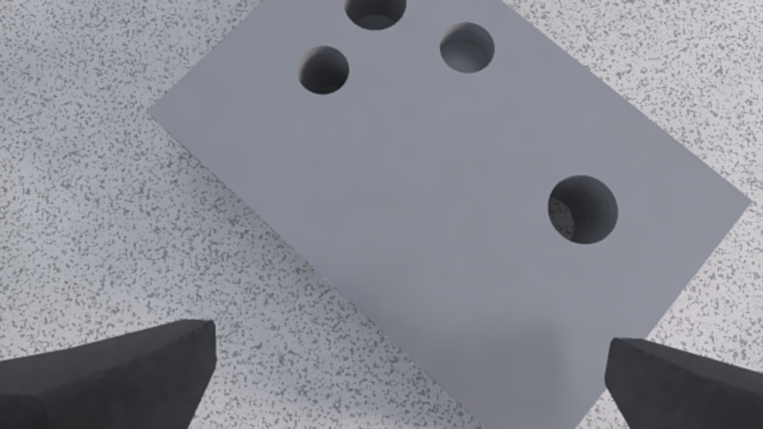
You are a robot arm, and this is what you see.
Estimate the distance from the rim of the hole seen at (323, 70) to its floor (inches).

1.1

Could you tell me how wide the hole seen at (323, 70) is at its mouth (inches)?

0.6

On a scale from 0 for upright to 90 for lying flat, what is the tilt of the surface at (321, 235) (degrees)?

90

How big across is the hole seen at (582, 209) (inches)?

0.8

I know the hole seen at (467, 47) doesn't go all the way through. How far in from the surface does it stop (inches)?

0.4

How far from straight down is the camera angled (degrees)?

10

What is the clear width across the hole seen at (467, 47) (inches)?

0.7

